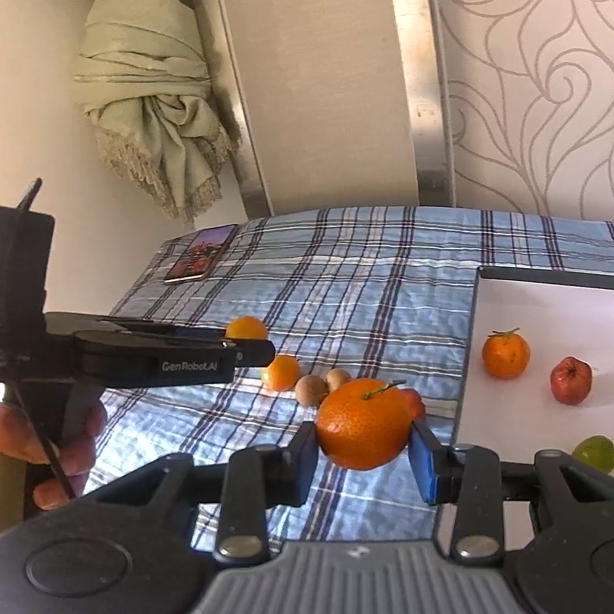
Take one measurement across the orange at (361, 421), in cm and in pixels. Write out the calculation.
Physical size ≈ 3.0 cm
Edge pixels: (346, 383), (380, 465)
Apparent size = √((380 - 346)² + (465 - 383)²) = 89 px
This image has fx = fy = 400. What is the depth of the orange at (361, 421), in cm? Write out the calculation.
Depth = focal length · physical size / apparent size = 400 · 3.0 / 89 = 13.5 cm
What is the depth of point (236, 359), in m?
0.219
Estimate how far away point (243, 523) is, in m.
0.062
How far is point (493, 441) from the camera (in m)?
0.268
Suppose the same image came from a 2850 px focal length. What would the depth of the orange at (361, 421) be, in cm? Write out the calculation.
Depth = focal length · physical size / apparent size = 2850 · 3.0 / 89 = 96.1 cm
